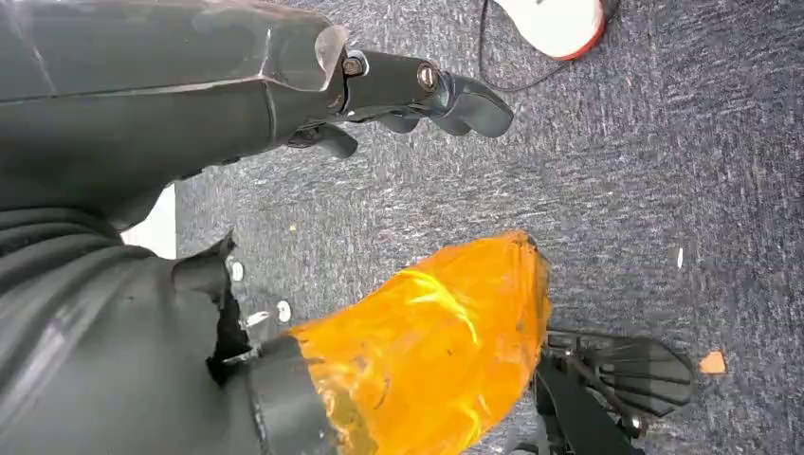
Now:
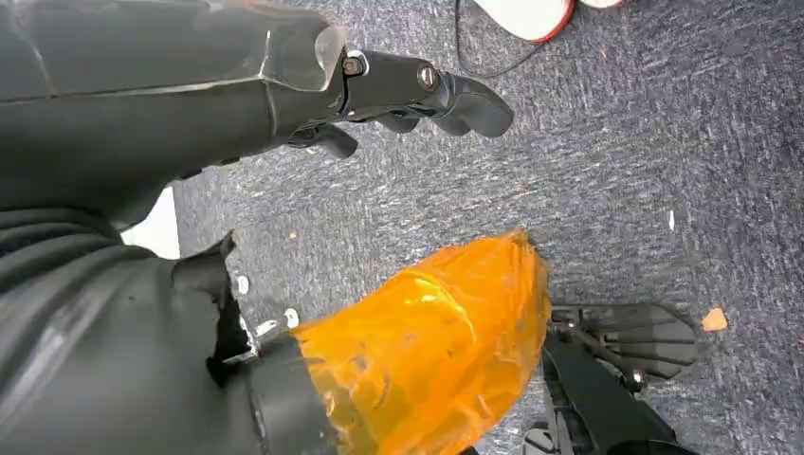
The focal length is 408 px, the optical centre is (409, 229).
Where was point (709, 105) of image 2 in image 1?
[731, 147]
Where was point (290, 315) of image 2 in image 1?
[282, 307]
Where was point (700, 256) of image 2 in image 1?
[705, 297]
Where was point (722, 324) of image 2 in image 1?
[720, 368]
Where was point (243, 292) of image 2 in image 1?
[236, 279]
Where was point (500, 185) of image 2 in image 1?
[508, 202]
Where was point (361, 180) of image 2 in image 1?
[368, 180]
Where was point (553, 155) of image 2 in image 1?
[566, 179]
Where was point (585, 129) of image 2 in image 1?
[602, 156]
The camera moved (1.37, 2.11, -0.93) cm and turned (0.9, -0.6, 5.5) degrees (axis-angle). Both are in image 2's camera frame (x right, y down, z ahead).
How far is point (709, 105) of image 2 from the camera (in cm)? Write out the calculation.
Match in image 1: (731, 147)
Lens distortion: small
With the camera's turn undone = (731, 147) rotated by (-0.9, 0.6, -5.5) degrees = (728, 122)
Parallax in x = 728 − 709 = 19 px
Pixels from centre = 728 − 409 = 319 px
Depth = (focal length × move right − pixels from centre × move ahead) / parallax = (408 × 1.37 − 319 × (-0.93)) / 19 = (558.96 − (-296.67)) / 19 = 855.63 / 19 = 45.0 cm
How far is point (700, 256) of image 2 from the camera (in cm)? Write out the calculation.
Match in image 1: (705, 297)
Lens distortion: small
With the camera's turn undone = (705, 297) rotated by (-0.9, 0.6, -5.5) degrees = (718, 275)
Parallax in y = 275 − 256 = 19 px
Pixels from centre = 275 − 229 = 46 px
Depth = (focal length × move down − pixels from centre × move ahead) / parallax = (408 × 2.11 − 46 × (-0.93)) / 19 = (860.88 − (-42.78)) / 19 = 903.66 / 19 = 47.6 cm
